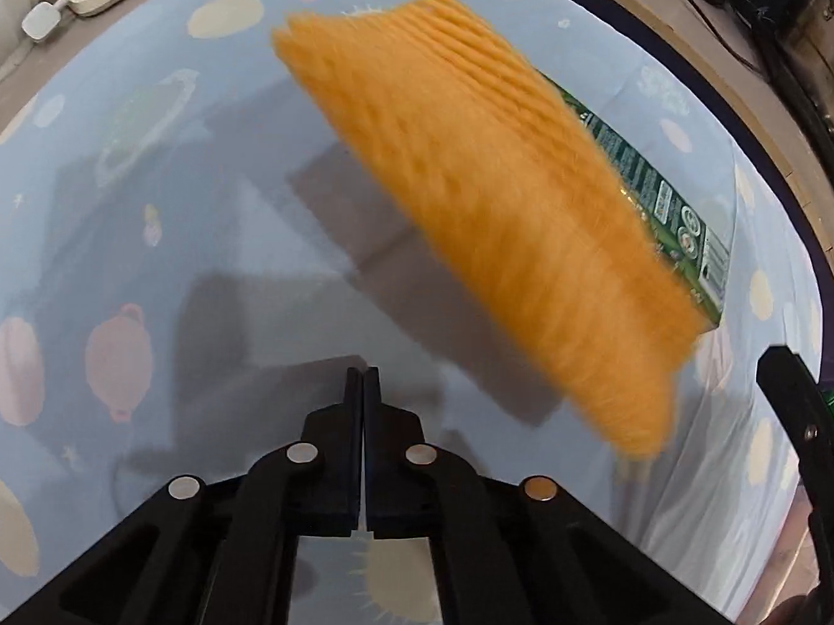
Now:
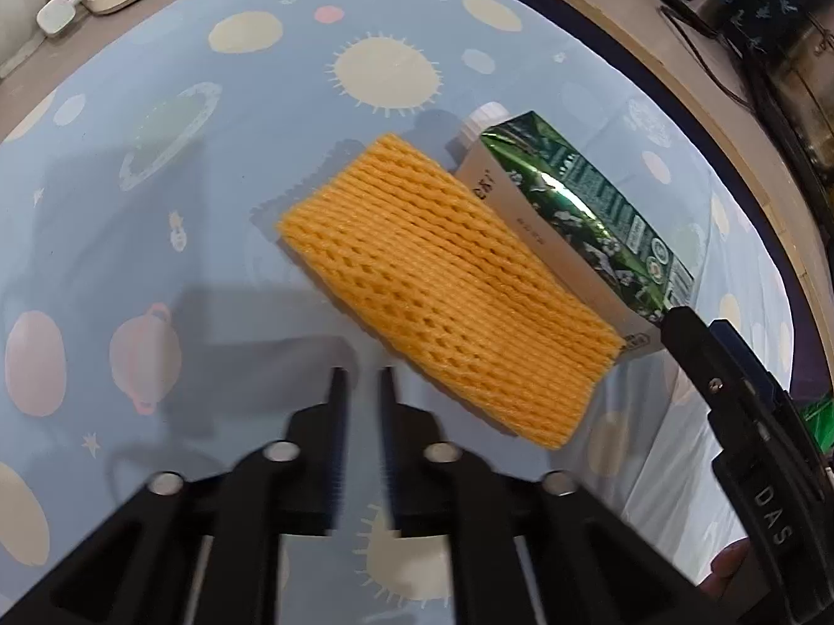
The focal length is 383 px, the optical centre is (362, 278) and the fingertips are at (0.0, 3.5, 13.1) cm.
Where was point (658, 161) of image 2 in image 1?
[677, 130]
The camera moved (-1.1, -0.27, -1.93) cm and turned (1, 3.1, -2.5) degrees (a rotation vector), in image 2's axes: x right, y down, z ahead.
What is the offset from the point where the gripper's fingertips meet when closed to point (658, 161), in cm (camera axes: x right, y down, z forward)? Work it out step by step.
Same point in image 1: (677, 130)
Lens distortion: too large to triangulate
Estimated depth ≈ 21.6 cm
Right of the camera ≈ 22.4 cm
Down from the camera ≈ -8.8 cm
Offset = (right, down, depth) − fingertips = (22.4, -8.8, 21.6) − (0.0, 3.5, 13.1) = (22.4, -12.3, 8.5) cm
If I closed now, would that point be between the fingertips? no
